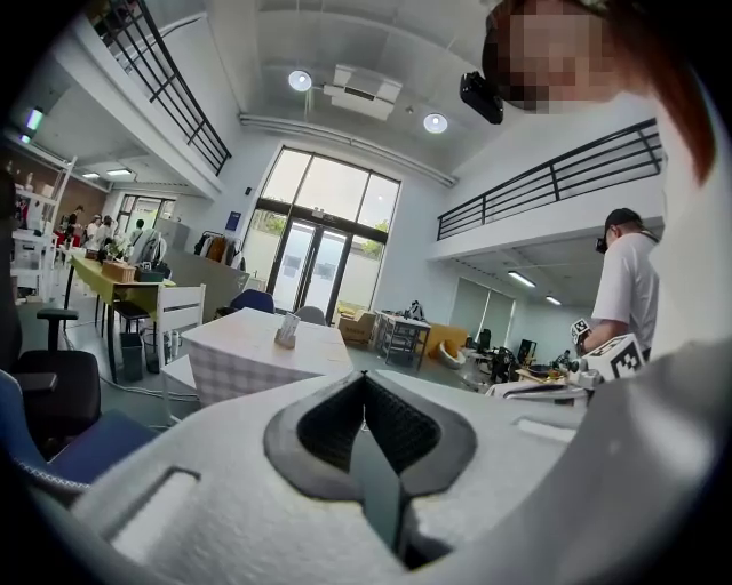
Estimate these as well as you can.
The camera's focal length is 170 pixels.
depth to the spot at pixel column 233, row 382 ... 49.5 centimetres
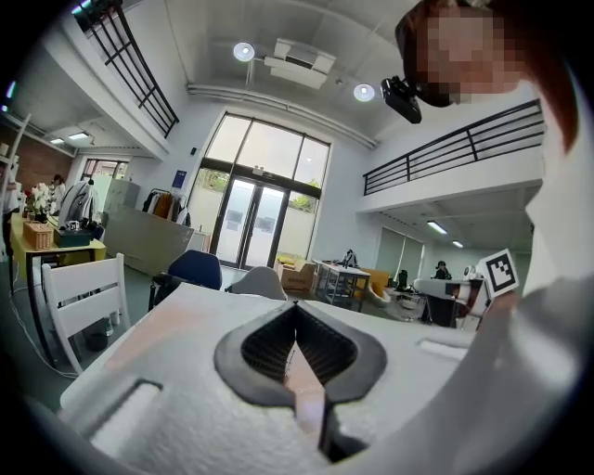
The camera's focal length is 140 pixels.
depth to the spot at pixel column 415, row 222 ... 415.5 centimetres
